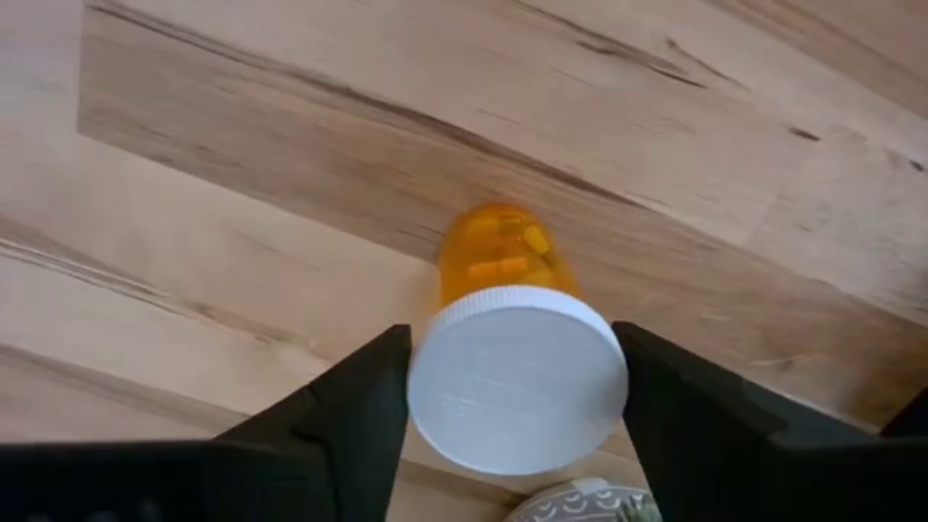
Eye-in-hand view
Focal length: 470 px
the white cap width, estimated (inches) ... 1.7
